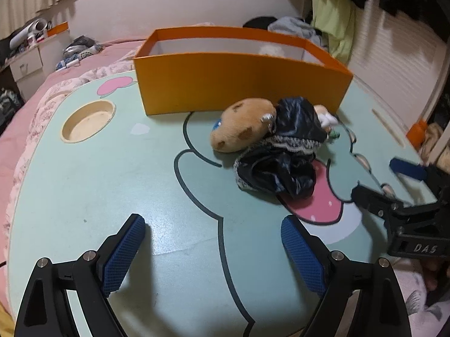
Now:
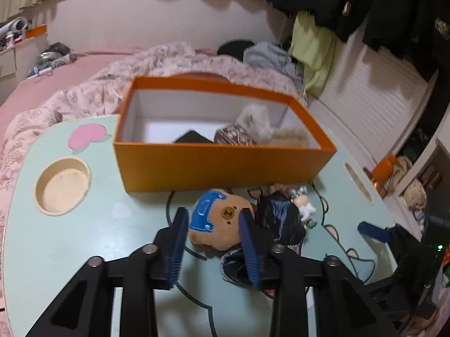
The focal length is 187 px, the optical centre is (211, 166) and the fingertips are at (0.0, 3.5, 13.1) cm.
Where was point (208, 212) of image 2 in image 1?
[222, 114]
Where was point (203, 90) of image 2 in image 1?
[221, 36]
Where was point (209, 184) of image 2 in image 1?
[226, 102]
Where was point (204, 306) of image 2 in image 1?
[214, 217]
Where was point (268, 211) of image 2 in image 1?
[282, 110]
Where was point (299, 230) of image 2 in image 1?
[318, 126]
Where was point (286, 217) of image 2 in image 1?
[301, 112]
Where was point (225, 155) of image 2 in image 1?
[239, 66]
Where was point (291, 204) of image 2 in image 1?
[304, 101]
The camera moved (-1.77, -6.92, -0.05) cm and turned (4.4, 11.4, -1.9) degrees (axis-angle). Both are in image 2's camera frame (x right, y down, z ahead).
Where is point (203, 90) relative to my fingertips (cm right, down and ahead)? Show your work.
Same point in image 1: (221, 36)
Lens distortion: too large to triangulate
Depth ≈ 23.5 cm
Right of the camera ≈ -1.1 cm
Down from the camera ≈ -10.2 cm
Offset = (right, down, depth) - fingertips = (-1.1, -10.2, 23.5) - (0.0, 3.5, 13.1) = (-1.1, -13.7, 10.4) cm
Is that point where the fingertips would close? no
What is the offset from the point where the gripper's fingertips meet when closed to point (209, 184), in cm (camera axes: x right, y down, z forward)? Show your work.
Same point in image 1: (226, 102)
Lens distortion: small
Corrected for the turn = (226, 102) rotated by (-4.4, -11.4, 1.9) degrees = (191, 117)
Shift in y = 117 - 184 = -67 px
Pixels from centre = 117 - 166 = -49 px
Depth = (focal length * move down - pixels from centre * move ahead) / shift = (187 * (-6.92) - (-49) * (-0.05)) / (-67) = (-1294.04 - 2.45) / (-67) = -1296.49 / (-67) = 19.4 cm
Right of the camera = (x - centre x) * depth / focal length = (209 - 211) * 19.4 / 187 = -0.2 cm
Down from the camera = (y - centre y) * depth / focal length = (184 - 166) * 19.4 / 187 = 1.9 cm
Offset = (right, down, depth) - fingertips = (-0.2, 1.9, 19.4) - (0.0, 3.5, 13.1) = (-0.2, -1.6, 6.3) cm
Is that point where the fingertips would close? no
